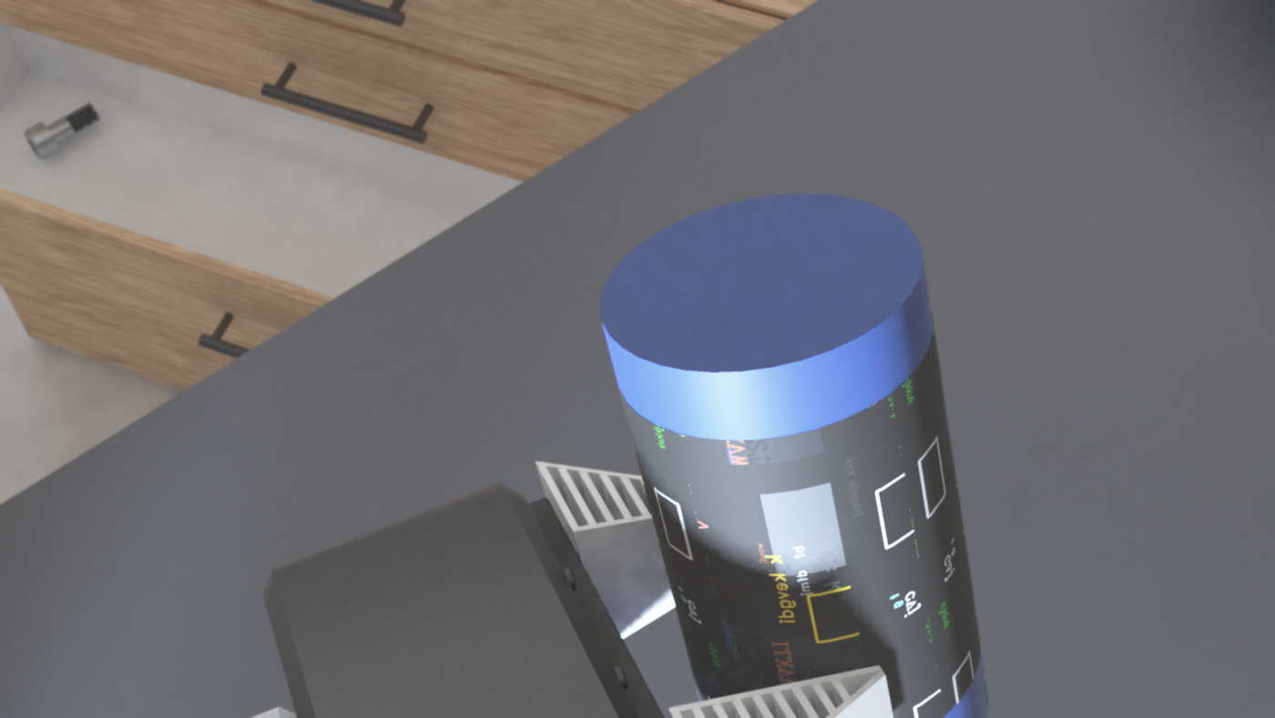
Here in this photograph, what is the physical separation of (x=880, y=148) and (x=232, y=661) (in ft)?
1.251

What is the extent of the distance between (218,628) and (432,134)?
0.827 meters

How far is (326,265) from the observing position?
1695 millimetres

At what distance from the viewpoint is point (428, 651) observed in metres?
0.385

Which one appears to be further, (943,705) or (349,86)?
(349,86)

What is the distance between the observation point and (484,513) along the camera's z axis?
41.9 centimetres

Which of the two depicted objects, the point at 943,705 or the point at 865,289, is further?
the point at 943,705

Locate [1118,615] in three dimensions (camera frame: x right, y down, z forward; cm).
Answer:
(19.5, 10.4, 78.2)

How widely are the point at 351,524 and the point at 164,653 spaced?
0.093 metres

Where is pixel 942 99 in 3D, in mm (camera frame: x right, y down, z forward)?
(147, -125, 933)

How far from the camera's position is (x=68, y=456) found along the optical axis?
1.917m

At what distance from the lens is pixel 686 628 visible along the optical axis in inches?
15.51

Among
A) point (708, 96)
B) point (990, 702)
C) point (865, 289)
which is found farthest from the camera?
point (708, 96)

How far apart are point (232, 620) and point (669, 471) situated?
473 mm

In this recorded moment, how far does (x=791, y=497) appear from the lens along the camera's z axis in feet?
1.156

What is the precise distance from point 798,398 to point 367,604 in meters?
0.113

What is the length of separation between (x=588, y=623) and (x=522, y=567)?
0.87 inches

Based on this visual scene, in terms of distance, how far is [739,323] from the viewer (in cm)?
35.0

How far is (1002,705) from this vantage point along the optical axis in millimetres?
762

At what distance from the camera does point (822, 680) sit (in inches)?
14.65

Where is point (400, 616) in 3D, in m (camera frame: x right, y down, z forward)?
(-0.049, 0.053, 0.396)

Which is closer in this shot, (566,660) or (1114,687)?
(566,660)

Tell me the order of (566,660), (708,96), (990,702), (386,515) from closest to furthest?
(566,660) < (990,702) < (386,515) < (708,96)
